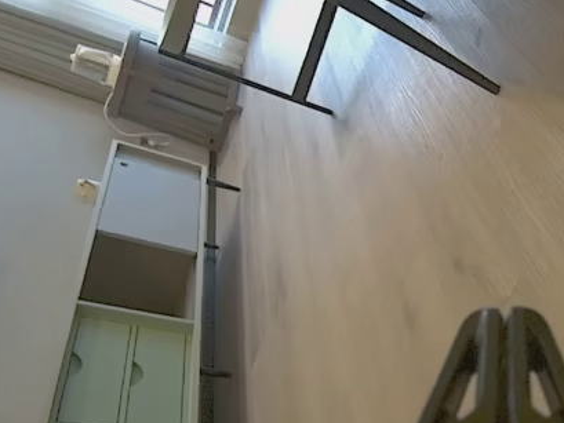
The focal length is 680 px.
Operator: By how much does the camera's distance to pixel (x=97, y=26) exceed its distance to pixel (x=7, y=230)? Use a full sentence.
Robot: The depth offset of pixel (x=97, y=26) relative to pixel (x=7, y=230) is 2.9 feet.
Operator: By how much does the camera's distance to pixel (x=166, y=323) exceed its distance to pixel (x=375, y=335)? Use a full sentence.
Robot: The depth offset of pixel (x=166, y=323) relative to pixel (x=375, y=335) is 3.3 feet.
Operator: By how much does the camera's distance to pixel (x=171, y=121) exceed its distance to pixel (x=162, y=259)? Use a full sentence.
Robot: The depth offset of pixel (x=171, y=121) relative to pixel (x=162, y=259) is 4.3 feet.
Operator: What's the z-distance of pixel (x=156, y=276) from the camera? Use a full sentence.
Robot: The distance from the camera to pixel (x=156, y=276) is 8.8 feet.
